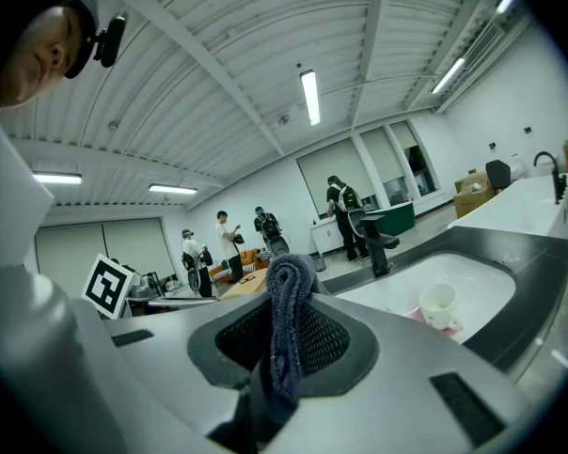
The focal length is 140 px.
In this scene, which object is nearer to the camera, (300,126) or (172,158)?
(172,158)

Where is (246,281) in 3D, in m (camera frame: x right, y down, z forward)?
(-0.519, 0.768, 1.899)

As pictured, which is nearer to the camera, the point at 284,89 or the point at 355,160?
the point at 284,89

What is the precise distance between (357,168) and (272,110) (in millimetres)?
2503

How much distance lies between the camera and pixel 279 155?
3.39 metres

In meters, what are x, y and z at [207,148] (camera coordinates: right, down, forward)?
(-1.457, -1.488, 2.284)

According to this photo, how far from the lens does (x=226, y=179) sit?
378.5cm

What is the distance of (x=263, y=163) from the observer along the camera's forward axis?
137.76 inches

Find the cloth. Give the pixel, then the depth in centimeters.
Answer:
[287,336], 8.4 centimeters

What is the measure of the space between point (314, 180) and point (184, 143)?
116.84 inches

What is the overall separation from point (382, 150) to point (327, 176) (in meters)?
1.69

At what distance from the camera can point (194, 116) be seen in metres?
1.48

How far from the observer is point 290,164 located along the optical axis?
3.54 metres

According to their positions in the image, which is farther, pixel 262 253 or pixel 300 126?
pixel 262 253

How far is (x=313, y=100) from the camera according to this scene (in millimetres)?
1615

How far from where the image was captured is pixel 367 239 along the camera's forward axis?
1.373 feet

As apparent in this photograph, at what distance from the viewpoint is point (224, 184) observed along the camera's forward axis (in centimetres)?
376.0

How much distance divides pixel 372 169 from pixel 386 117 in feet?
4.95
